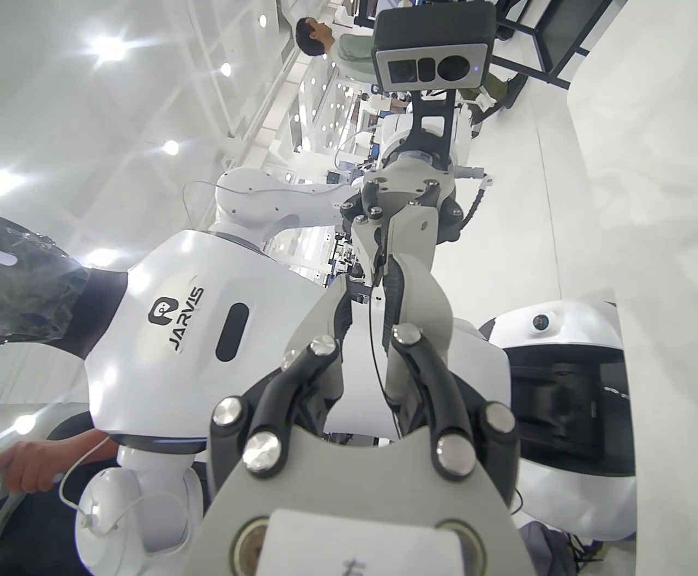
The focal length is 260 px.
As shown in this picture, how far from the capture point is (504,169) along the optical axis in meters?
1.702

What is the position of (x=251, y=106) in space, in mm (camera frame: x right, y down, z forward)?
(-2078, -3300, 5026)

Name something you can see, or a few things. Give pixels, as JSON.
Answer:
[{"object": "zip tie", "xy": [372, 329]}]

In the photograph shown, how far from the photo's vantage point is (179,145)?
149.37 inches

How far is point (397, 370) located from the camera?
85 millimetres

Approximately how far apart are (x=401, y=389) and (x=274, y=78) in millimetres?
6925

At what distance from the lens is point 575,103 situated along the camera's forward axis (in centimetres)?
37.4

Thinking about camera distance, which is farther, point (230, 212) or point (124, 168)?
point (124, 168)

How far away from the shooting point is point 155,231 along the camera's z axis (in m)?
3.856

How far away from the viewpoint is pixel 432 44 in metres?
0.135

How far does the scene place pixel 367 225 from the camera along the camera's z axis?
0.173 m

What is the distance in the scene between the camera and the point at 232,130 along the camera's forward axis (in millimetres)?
4666

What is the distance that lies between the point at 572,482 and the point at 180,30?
5.309m

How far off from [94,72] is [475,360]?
4307 mm

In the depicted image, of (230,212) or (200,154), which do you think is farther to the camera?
(200,154)

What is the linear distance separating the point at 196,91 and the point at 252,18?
1.859 metres

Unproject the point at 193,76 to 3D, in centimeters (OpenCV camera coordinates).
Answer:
(-240.5, -288.2, 360.2)

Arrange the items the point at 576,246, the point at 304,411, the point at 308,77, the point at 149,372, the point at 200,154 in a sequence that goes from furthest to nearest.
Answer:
the point at 308,77
the point at 200,154
the point at 576,246
the point at 149,372
the point at 304,411
